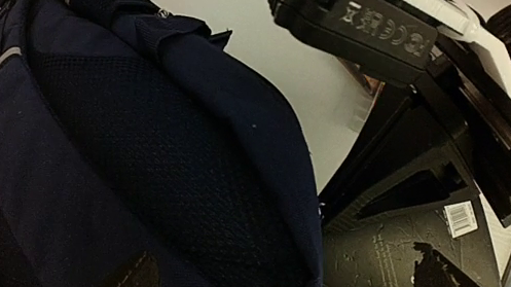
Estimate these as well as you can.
tool-frame move to the black notebook located at (403, 274) (mm; use signs: + is left and up and forward): -107, -196, 128
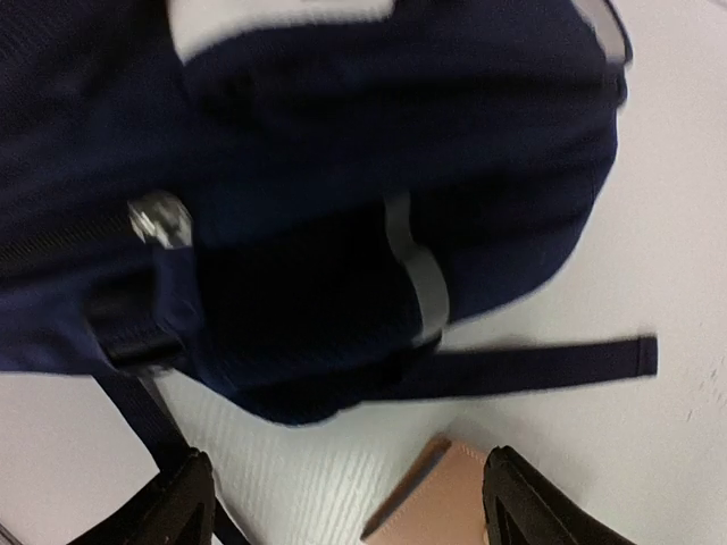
tool-frame move to the tan wallet located at (437, 500) (mm; count left and up and forward as positive): -39, -90, 41
